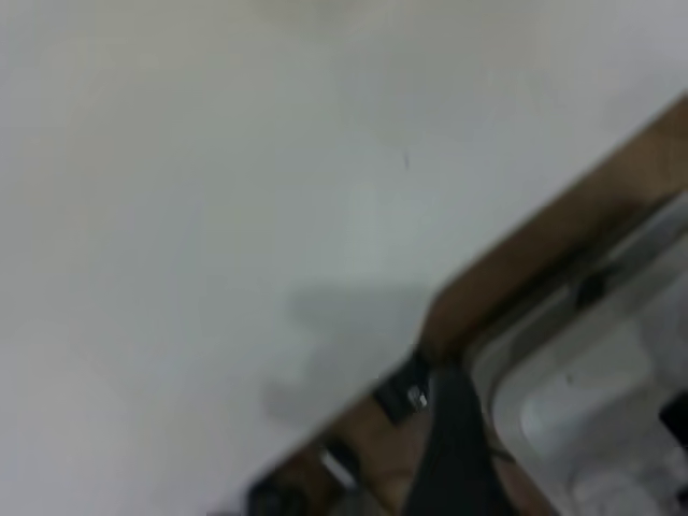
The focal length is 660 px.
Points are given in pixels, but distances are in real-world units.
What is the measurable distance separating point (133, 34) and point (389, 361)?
0.922 ft

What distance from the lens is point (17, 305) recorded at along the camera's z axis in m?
0.440

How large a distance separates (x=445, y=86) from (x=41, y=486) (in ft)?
1.243

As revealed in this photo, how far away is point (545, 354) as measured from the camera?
2.721ft

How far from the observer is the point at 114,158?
445 mm

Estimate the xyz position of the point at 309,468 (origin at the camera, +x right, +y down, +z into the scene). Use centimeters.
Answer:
(-8.4, 40.6, 132.5)

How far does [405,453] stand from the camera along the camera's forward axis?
132.7cm

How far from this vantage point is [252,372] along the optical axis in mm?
443

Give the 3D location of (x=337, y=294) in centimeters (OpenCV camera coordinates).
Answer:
(-1.0, 1.9, 44.6)

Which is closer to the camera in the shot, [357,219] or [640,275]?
[357,219]

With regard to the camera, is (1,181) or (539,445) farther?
(539,445)

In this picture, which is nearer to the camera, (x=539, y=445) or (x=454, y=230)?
(x=454, y=230)

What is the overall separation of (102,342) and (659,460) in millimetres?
697

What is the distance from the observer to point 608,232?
4.478ft

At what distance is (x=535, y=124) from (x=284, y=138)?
17.2 cm

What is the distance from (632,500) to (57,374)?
0.710 meters

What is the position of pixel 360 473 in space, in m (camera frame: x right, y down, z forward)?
(0.019, 0.416, 1.322)

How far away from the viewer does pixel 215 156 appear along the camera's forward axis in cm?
44.7

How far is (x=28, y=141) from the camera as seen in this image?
44.5 cm

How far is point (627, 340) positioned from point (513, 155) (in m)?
0.459

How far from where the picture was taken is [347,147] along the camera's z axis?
449mm
